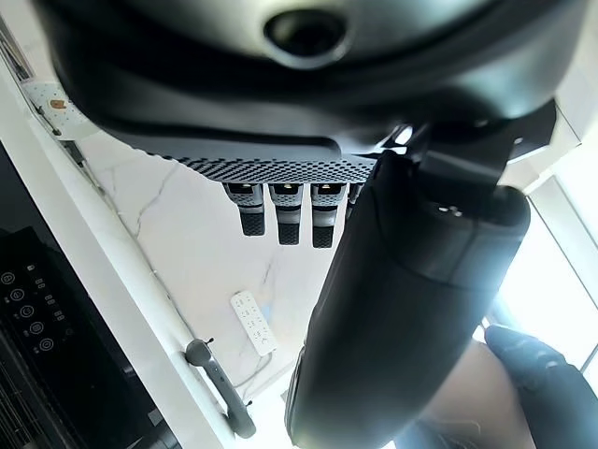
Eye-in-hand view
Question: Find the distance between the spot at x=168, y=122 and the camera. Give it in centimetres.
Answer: 5.2 centimetres

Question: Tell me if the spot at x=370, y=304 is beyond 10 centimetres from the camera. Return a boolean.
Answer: false

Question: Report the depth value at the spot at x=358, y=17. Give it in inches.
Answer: 1.6 inches

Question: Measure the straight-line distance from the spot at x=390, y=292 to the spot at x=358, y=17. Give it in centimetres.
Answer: 4.9 centimetres

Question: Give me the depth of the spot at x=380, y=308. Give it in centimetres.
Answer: 6.3 centimetres

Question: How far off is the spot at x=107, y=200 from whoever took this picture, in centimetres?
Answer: 79.0 centimetres

